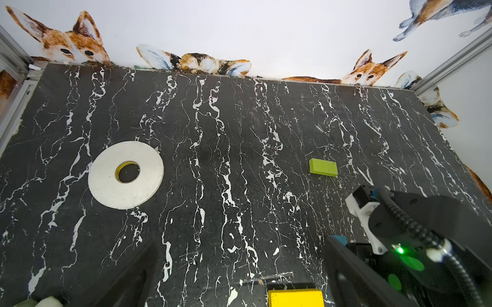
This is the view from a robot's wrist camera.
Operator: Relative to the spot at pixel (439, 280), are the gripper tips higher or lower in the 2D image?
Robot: Higher.
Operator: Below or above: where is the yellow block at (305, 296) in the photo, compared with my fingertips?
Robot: Below.
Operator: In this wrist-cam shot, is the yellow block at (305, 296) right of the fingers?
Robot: Yes.
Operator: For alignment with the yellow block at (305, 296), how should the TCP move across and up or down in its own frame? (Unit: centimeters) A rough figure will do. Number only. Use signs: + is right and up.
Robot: 10, -23
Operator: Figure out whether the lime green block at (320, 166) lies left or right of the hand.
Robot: right
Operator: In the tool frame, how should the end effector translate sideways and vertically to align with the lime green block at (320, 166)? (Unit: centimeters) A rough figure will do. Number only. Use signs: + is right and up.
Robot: 18, -12
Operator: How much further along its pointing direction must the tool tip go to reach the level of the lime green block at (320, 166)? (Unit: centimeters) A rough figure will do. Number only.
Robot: 27
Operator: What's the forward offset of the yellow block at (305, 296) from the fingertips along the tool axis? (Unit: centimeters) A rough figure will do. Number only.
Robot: 8
